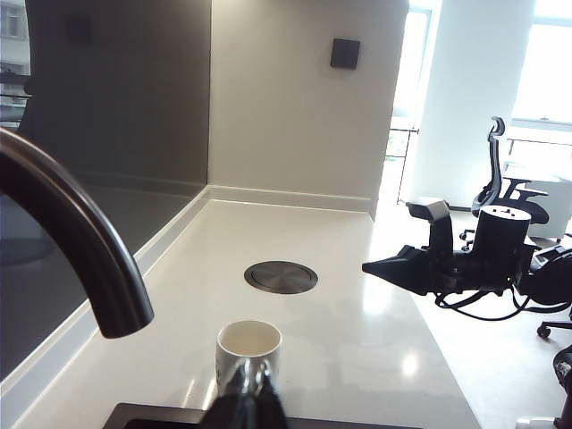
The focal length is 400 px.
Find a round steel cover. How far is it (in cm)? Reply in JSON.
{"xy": [281, 275], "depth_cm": 90.3}
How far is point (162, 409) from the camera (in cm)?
50.9
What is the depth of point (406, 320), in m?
0.77
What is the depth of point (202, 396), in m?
0.55
